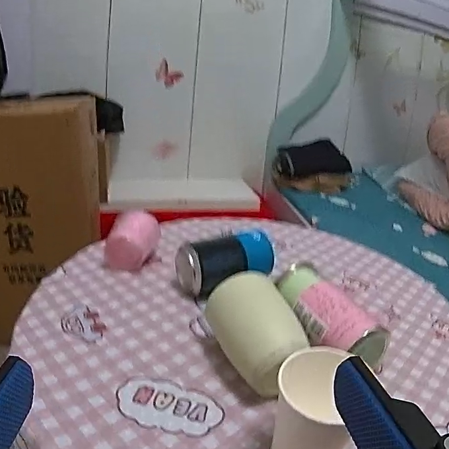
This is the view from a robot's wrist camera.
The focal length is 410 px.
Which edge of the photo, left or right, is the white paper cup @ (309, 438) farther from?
left

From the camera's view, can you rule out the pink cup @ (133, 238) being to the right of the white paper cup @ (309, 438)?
yes

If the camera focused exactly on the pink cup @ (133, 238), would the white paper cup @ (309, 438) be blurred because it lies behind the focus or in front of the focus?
in front of the focus

